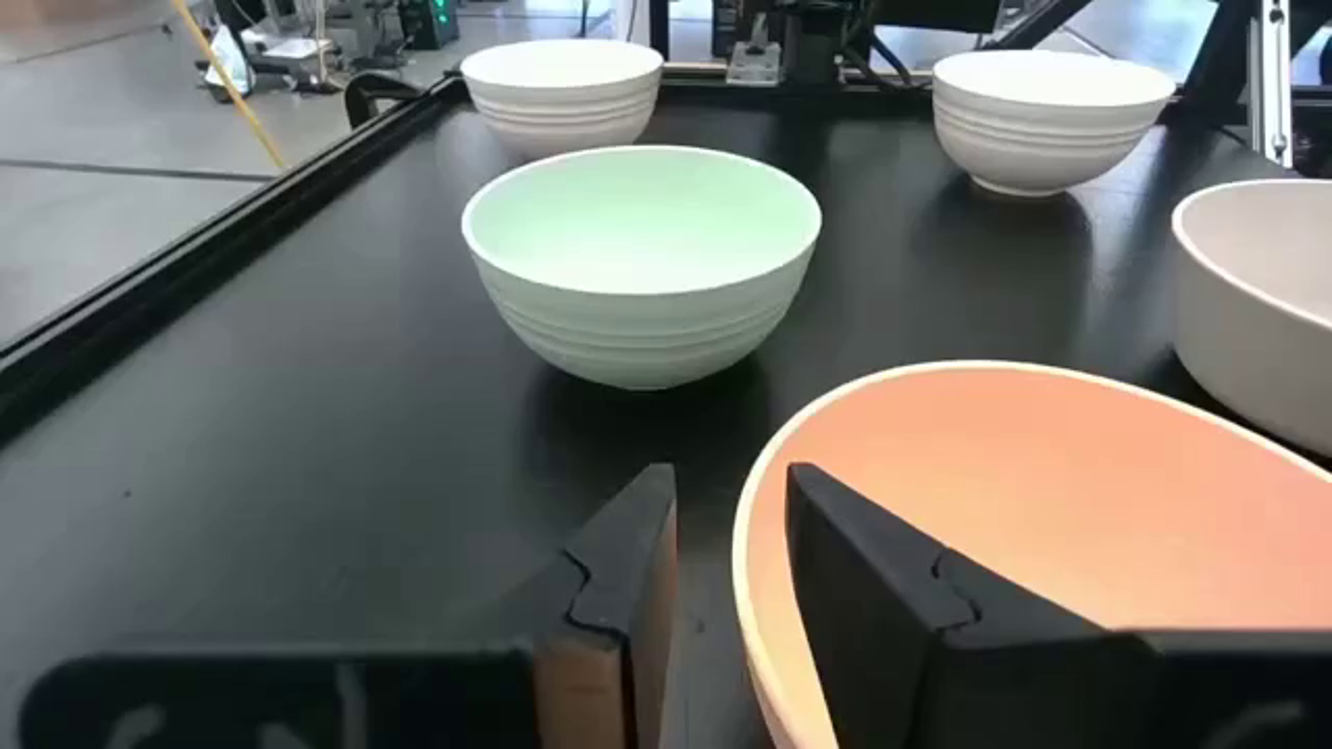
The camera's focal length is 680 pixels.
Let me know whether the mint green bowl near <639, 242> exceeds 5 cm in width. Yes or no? yes
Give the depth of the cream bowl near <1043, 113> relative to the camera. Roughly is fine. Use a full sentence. The distance between the lens and the cream bowl near <1043, 113> is 41 cm.
